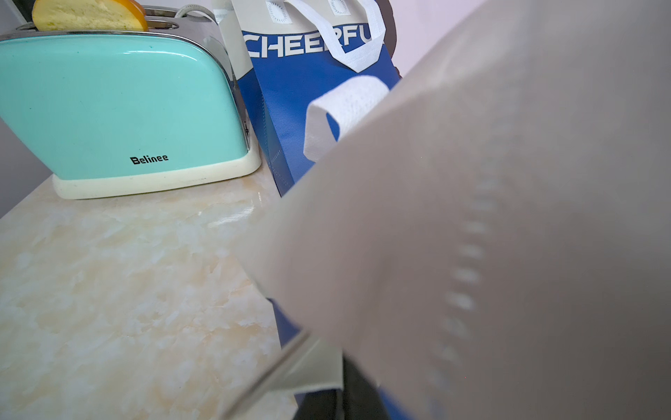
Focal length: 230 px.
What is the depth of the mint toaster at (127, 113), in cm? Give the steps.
Physical size ≈ 19.1 cm
Endpoints: (118, 31), (136, 193)
Size in pixels = √((136 − 118)² + (193 − 31)²) = 163 px
Distance = focal length × physical size ÷ size in pixels = 230 × 19.1 ÷ 163 = 27.0 cm
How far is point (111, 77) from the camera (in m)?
0.255
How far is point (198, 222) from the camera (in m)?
0.325
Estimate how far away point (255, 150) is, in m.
0.392
